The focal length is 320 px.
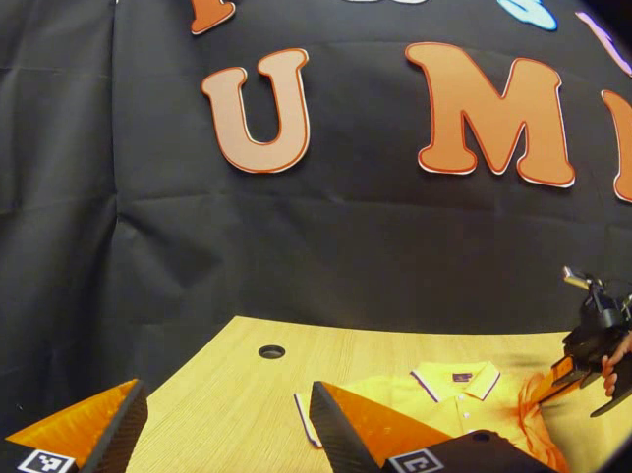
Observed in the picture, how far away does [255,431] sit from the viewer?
0.347m

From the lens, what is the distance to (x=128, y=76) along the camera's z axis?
0.717 meters

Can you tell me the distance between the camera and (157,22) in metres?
0.704

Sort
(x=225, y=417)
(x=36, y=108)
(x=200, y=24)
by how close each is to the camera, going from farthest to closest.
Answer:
1. (x=200, y=24)
2. (x=36, y=108)
3. (x=225, y=417)

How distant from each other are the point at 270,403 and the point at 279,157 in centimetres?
56.6

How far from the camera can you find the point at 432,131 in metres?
0.591

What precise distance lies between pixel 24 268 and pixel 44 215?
16.2cm

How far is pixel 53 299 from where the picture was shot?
1.834 feet

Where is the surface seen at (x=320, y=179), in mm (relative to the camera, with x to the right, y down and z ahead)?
(14, -140, 674)

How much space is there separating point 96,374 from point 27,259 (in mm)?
439

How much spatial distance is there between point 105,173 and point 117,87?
324mm

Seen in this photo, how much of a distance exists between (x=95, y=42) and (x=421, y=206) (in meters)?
1.077

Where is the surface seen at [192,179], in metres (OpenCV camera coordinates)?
(-0.310, -0.172, 0.747)

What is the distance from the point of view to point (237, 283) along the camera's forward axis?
2.582 feet

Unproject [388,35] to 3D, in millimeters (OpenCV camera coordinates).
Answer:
(205, -502, 561)

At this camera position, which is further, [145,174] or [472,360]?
[145,174]

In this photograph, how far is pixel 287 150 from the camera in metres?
0.684

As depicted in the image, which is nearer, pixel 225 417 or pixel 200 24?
pixel 225 417

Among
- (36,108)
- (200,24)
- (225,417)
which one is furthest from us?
(200,24)

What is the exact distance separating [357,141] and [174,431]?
2.213ft

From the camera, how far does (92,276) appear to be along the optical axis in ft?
2.238

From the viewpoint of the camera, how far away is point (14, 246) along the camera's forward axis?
467 millimetres
